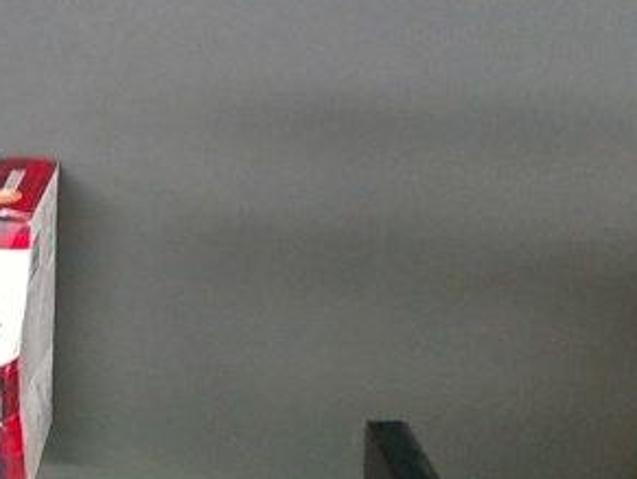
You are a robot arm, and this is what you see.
**Question:** If I'm looking through this camera, how far away is the point at (557, 466)?
**Answer:** Roughly 0.686 m.

**Question:** Is the point at (311, 158) set back farther from the camera than the box @ (12, 331)?
**Answer:** Yes.

**Question:** Estimate, in the real 3D scene, the distance from the box @ (12, 331) to the point at (311, 158).
**Answer:** Roughly 0.224 m.

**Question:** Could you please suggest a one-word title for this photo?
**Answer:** Packaging

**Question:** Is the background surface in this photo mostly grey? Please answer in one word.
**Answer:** Yes

**Question:** How far away does the point at (522, 392) sit from the point where this was shot?
**Answer:** Roughly 0.659 m.

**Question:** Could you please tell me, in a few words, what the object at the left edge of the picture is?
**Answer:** A red and white box

